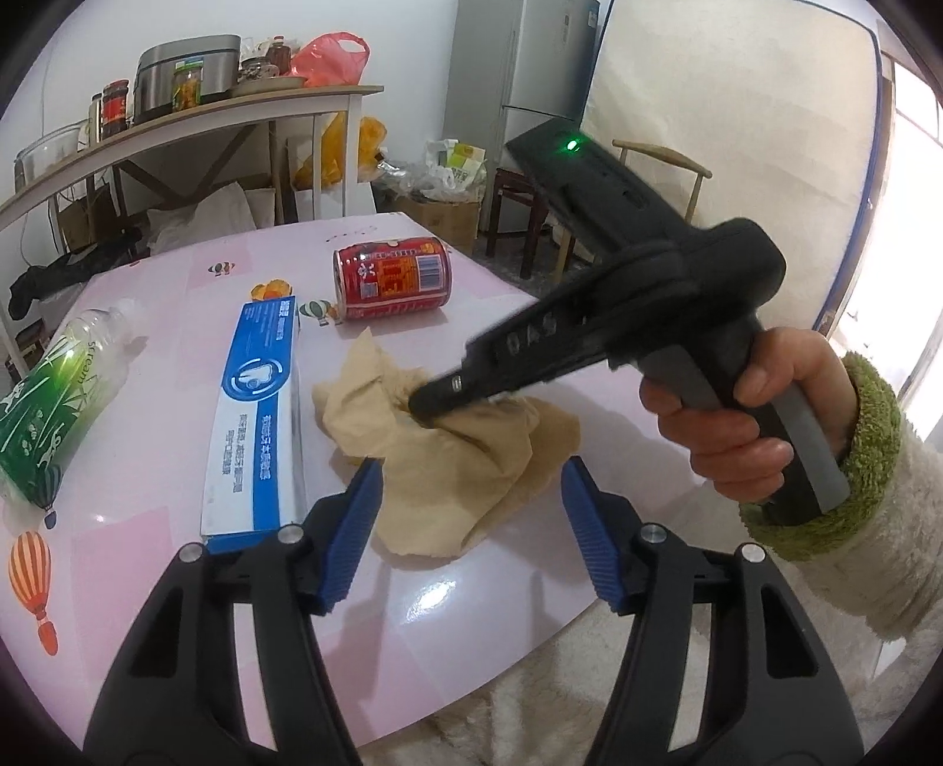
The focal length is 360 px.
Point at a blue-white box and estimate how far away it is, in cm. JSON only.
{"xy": [260, 407], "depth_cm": 16.4}
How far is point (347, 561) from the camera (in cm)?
7.8
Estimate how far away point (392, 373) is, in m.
0.20
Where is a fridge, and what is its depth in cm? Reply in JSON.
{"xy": [531, 77], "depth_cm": 132.6}
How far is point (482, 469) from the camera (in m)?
0.17
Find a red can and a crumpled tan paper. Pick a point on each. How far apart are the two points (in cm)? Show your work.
Red can: at (392, 277), depth ≈ 26.6 cm
Crumpled tan paper: at (448, 466), depth ≈ 16.9 cm
Difference in the image plane ≈ 12.8 cm
Depth difference = 26.6 - 16.9 = 9.7 cm
Total distance = √(difference in the image plane² + depth difference²) = √(12.8² + 9.7²) = 16.1 cm
